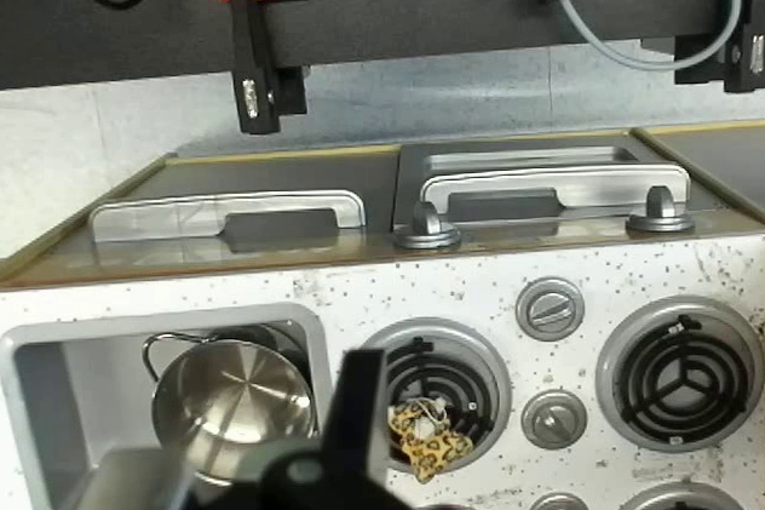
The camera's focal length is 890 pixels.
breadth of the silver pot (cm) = 13
